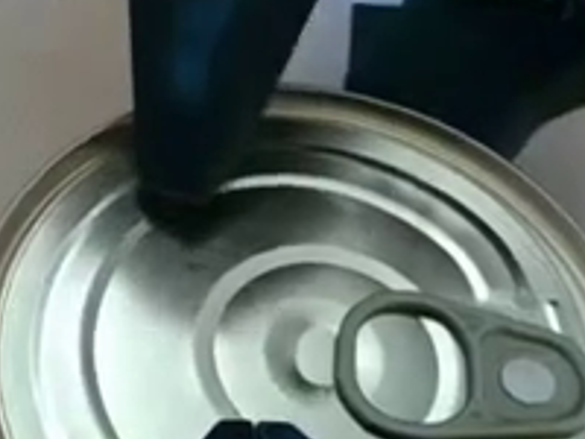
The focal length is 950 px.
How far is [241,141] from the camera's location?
12.8 cm

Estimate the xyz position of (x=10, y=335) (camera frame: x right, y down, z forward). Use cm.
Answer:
(-3.5, 1.4, 11.4)

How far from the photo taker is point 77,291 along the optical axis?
121 mm

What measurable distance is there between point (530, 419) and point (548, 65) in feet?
0.31

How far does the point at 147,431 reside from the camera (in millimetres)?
111

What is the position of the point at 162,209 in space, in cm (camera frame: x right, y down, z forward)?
(-1.8, -0.1, 13.2)

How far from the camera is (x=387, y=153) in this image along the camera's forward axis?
0.14 meters

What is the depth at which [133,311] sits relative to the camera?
12.1 cm

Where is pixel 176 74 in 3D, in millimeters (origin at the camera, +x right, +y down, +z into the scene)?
(-15, -19, 125)

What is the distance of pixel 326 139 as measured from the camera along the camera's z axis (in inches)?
5.50

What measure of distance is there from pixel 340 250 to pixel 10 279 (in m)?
0.04

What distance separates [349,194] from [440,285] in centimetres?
1.8

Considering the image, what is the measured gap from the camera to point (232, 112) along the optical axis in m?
0.13

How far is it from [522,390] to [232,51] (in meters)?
0.06

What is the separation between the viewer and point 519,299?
13.0 cm

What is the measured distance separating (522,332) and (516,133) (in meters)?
0.07

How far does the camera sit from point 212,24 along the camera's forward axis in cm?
12.5
